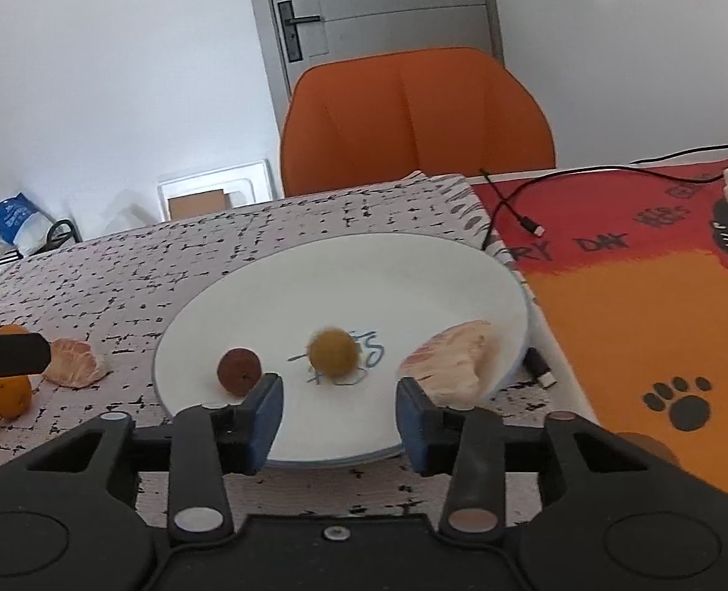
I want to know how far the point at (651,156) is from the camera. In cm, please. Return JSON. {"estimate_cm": 82.8}
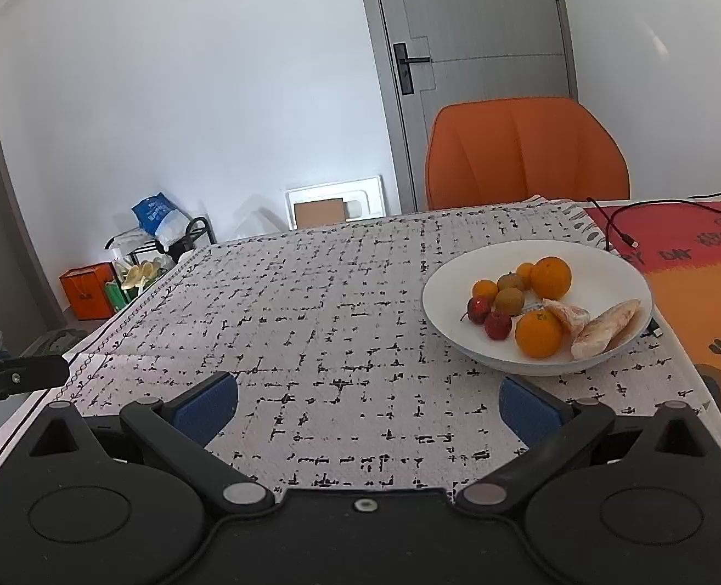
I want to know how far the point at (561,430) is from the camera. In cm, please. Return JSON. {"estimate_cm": 7.4}
